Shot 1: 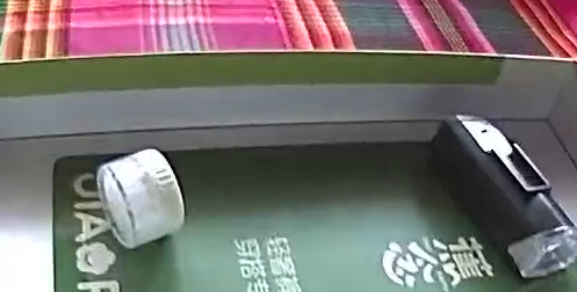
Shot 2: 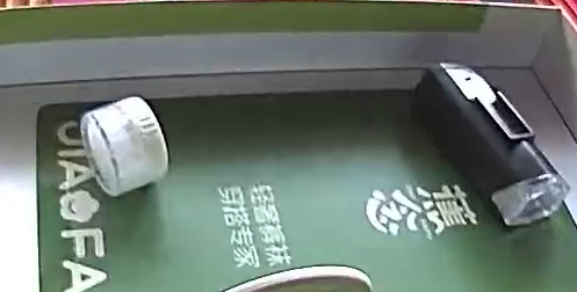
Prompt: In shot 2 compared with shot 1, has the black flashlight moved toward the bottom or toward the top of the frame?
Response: toward the top

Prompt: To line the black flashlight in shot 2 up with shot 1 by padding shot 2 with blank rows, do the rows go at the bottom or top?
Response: top

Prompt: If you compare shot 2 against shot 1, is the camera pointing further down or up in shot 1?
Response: up

